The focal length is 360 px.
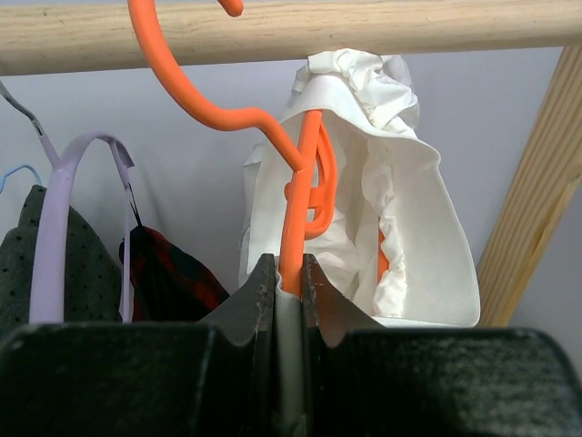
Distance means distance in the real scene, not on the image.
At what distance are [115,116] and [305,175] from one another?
387 mm

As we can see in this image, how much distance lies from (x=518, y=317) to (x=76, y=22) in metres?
0.824

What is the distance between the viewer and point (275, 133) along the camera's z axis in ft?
0.416

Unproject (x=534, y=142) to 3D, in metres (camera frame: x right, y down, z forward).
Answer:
(0.211, -0.063, 0.295)

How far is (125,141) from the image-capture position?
1.503ft

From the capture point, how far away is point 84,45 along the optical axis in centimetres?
15.8

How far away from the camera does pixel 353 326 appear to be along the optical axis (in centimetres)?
7.7

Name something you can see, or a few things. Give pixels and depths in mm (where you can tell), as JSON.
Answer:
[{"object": "rail", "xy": [382, 25], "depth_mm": 186}, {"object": "skirt", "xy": [409, 228]}, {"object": "orange stem", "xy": [300, 181], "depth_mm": 138}, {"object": "purple hanger", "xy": [64, 199]}]

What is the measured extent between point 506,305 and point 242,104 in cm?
38.6

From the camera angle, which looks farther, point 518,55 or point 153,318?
point 518,55

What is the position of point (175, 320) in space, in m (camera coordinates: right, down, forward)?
(-0.126, 0.117, 0.402)

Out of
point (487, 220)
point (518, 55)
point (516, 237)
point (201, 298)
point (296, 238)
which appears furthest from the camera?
point (487, 220)

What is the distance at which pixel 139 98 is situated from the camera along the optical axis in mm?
435

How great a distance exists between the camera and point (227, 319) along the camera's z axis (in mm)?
82

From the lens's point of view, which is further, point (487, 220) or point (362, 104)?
point (487, 220)

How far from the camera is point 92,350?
1.28 inches

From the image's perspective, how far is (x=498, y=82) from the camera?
0.549m

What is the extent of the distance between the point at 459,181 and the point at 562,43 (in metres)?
0.454
